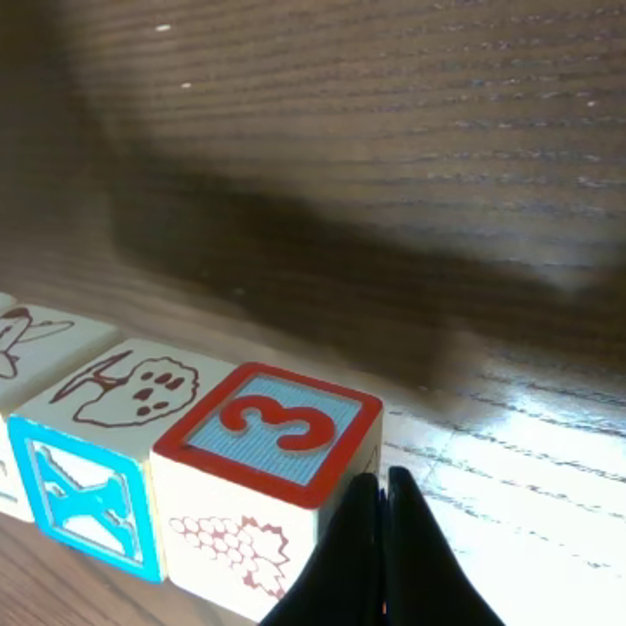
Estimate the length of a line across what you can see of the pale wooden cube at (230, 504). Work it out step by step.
True span ≈ 4.5 cm
Endpoints: (174, 583), (320, 381)
Span in the image = √((320 − 174)² + (583 − 381)²) = 249 px
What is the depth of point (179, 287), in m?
0.169
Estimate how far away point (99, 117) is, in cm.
17.4
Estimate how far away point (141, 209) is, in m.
0.171
